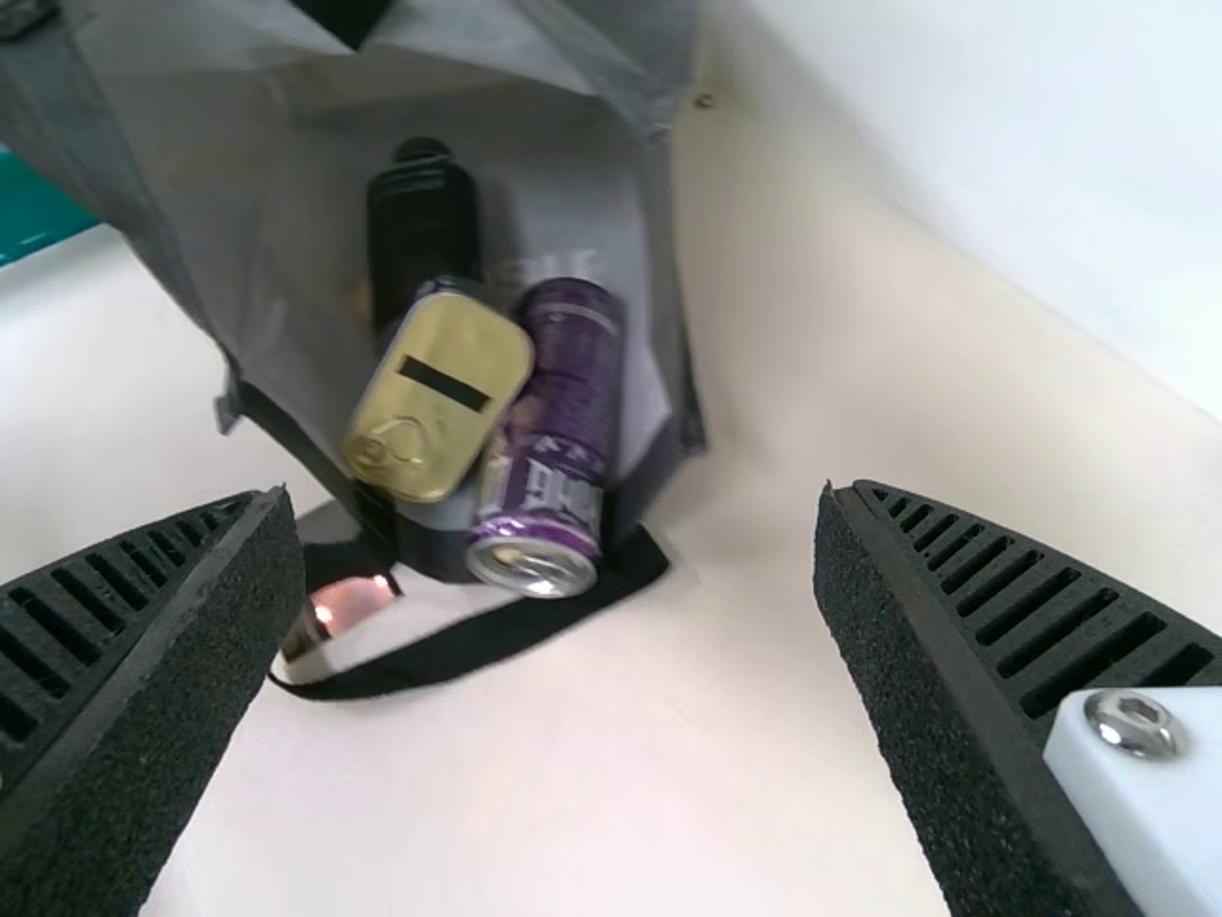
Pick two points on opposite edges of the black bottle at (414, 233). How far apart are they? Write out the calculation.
Actual span ≈ 6.1 cm
Edges: (368, 236), (480, 231)
Apparent span = √((480 − 368)² + (236 − 231)²) = 112 px
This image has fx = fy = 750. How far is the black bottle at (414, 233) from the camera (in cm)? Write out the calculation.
Distance = focal length × actual span / apparent span = 750 × 6.1 / 112 = 40.8 cm
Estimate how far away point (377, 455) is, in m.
0.343
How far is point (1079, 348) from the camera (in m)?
0.405
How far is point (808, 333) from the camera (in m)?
0.423
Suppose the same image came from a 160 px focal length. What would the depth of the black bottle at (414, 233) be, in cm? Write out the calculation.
Distance = focal length × actual span / apparent span = 160 × 6.1 / 112 = 8.7 cm
